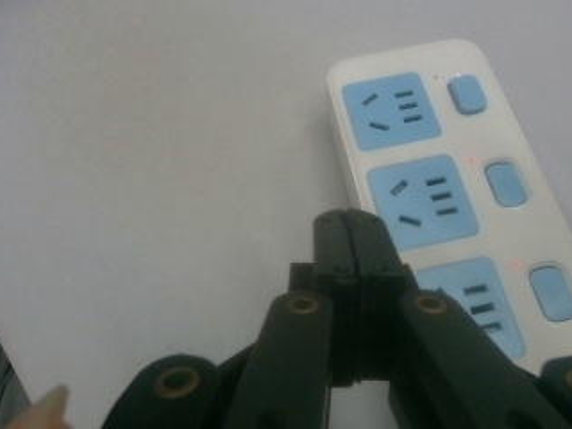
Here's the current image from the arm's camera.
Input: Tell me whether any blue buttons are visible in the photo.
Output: Yes, there are.
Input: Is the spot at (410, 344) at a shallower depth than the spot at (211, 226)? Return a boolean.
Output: true
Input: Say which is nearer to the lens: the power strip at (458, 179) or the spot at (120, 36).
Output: the power strip at (458, 179)
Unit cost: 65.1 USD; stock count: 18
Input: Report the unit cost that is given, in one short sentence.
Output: The unit cost is 65.1 USD.
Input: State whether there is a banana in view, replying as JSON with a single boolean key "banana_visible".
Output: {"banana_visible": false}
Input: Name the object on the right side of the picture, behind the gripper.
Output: It is a white power strip with light blue socket panels.
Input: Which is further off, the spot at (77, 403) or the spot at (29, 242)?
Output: the spot at (29, 242)
